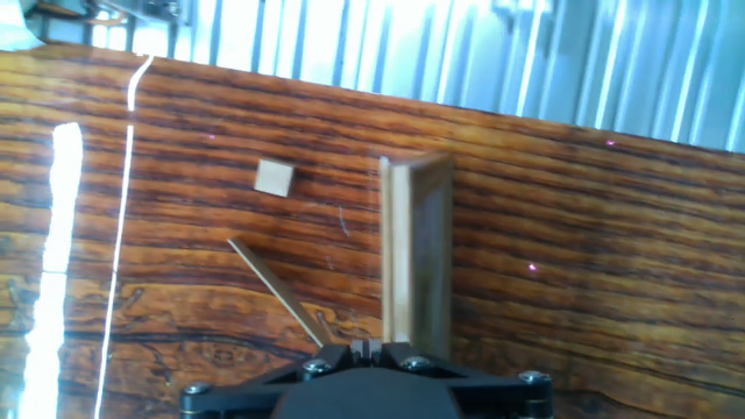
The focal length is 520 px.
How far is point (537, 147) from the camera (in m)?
0.53
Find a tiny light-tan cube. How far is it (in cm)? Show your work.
Location: (275, 170)
Edges: (257, 174), (290, 181)
Size in the image = √((290 − 257)² + (181 − 174)²) = 34 px
True size ≈ 3.1 cm
Depth = focal length × true size ÷ size in the image = 520 × 3.1 ÷ 34 = 47.4 cm
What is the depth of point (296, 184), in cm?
52.5
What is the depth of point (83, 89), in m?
0.51
